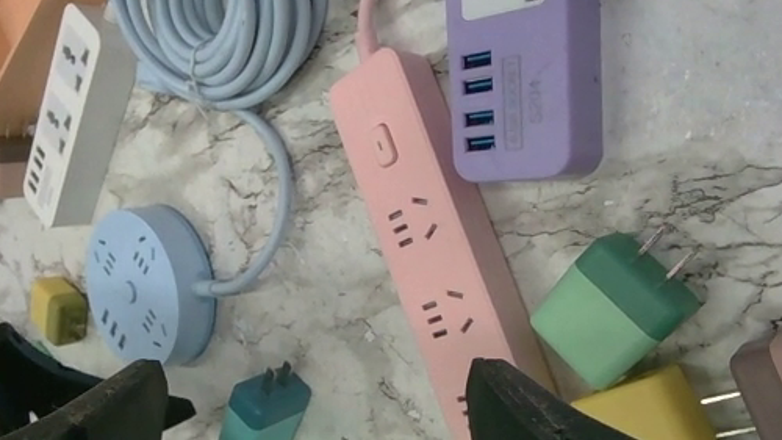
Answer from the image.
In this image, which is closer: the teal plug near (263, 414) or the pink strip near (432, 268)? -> The pink strip.
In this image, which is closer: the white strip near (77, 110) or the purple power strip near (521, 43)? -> The purple power strip.
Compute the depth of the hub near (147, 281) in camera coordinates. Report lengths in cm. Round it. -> 43 centimeters.
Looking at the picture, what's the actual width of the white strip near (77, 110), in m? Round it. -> 0.06 meters.
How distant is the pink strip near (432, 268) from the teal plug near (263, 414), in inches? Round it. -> 5 inches.
